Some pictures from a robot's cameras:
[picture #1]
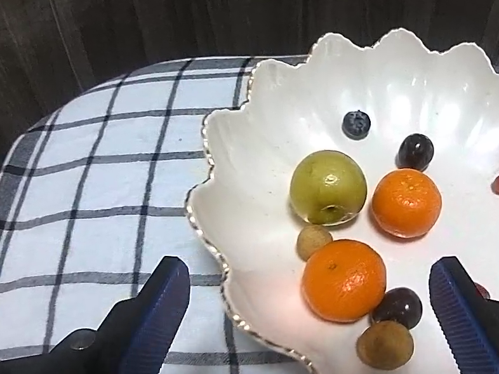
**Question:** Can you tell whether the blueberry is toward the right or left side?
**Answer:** right

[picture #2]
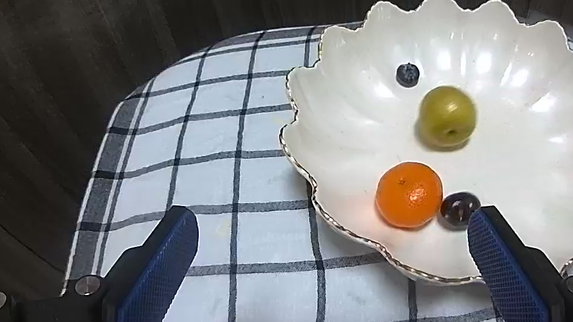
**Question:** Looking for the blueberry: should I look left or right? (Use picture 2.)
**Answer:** right

